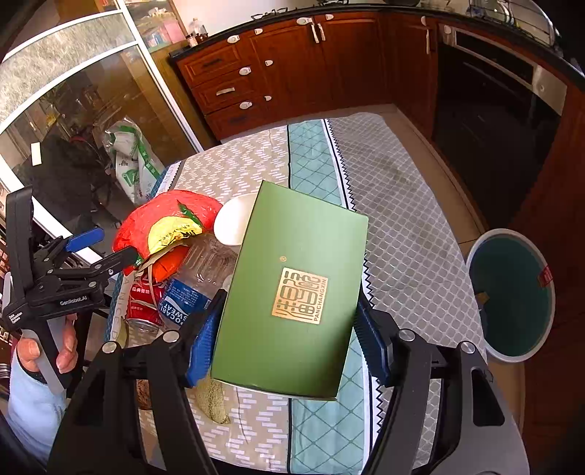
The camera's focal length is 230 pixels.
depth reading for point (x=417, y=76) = 73 centimetres
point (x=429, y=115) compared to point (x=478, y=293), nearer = point (x=478, y=293)
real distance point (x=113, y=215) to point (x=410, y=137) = 206 centimetres
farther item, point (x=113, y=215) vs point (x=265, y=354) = point (x=113, y=215)
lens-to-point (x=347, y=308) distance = 10 centimetres
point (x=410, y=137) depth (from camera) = 101 centimetres
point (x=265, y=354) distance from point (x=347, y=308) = 4 centimetres
